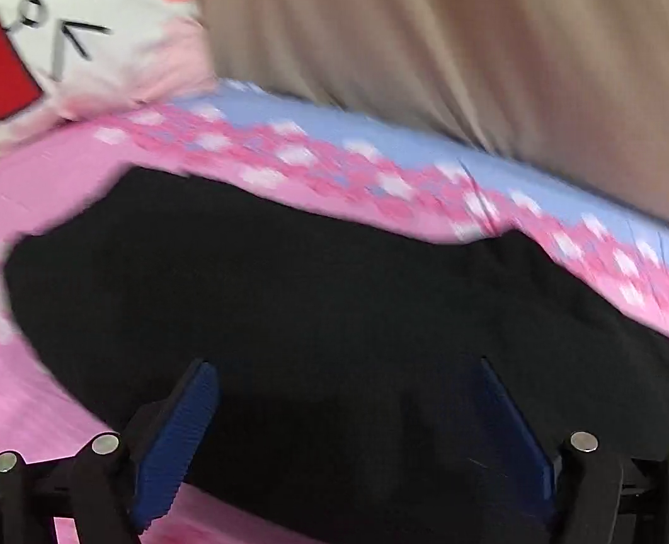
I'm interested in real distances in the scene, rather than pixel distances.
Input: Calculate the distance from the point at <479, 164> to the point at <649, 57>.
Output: 10.3 inches
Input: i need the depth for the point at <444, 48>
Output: 15.1 inches
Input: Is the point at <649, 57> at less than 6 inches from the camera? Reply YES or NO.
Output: NO
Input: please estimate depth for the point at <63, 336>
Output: 6.5 inches
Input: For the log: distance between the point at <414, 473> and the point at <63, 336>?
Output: 7.4 inches
